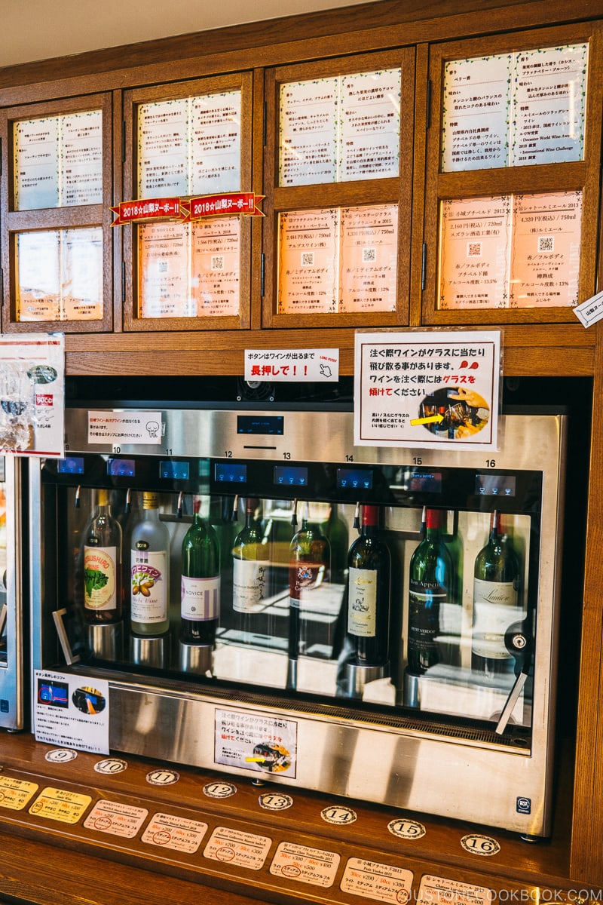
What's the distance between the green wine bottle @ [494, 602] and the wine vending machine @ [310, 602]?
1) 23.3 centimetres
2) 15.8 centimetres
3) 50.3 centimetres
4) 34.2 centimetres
4
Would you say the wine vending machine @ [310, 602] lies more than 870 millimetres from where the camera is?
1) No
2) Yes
2
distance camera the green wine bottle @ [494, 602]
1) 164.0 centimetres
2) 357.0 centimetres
1
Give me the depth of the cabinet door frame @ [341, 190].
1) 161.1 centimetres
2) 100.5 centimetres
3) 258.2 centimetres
1
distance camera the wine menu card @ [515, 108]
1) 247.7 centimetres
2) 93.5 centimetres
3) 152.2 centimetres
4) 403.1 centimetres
3
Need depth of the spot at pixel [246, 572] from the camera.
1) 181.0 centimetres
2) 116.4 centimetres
1
